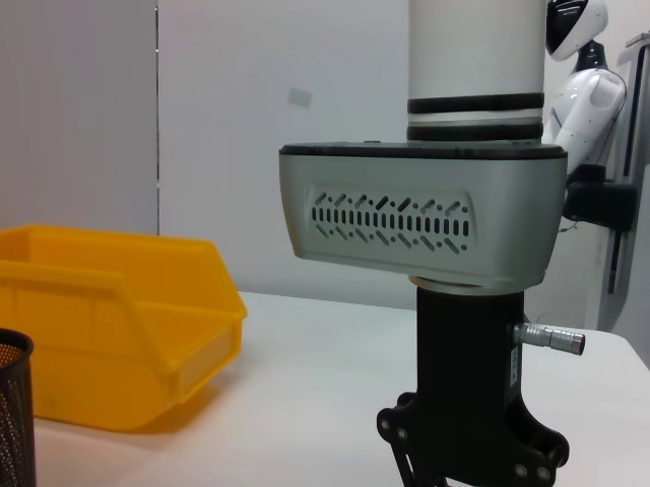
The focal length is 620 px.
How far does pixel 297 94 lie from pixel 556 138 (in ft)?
4.205

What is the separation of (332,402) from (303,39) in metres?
0.482

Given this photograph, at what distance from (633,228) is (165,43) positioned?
4.930ft

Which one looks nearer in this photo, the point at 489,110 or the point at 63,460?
the point at 489,110

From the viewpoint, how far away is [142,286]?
55.1 centimetres

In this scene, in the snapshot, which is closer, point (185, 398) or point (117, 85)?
point (185, 398)

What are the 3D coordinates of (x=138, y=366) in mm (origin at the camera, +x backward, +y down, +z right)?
(-419, 81, -121)

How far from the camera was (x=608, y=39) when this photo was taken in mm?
2007

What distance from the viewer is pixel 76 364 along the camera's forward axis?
43.3 centimetres

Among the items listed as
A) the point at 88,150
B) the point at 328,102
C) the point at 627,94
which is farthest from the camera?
the point at 627,94

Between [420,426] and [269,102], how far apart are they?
0.624 m

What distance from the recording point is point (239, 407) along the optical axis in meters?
0.494

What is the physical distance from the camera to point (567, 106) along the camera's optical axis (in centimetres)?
181.3

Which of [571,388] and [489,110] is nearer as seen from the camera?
[489,110]

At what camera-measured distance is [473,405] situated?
0.239m

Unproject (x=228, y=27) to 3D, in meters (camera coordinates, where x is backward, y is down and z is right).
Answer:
(-0.801, -0.281, -0.117)

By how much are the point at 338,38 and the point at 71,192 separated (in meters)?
0.372

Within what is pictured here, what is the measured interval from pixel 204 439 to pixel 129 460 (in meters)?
0.053

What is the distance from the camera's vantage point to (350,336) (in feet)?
2.216

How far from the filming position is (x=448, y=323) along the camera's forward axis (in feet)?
0.764

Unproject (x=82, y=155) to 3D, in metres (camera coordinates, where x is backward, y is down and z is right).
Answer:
(-0.686, -0.100, -0.260)

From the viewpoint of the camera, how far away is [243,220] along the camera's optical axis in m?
0.849

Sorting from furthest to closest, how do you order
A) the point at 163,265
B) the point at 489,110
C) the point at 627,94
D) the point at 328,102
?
the point at 627,94 > the point at 328,102 > the point at 163,265 > the point at 489,110
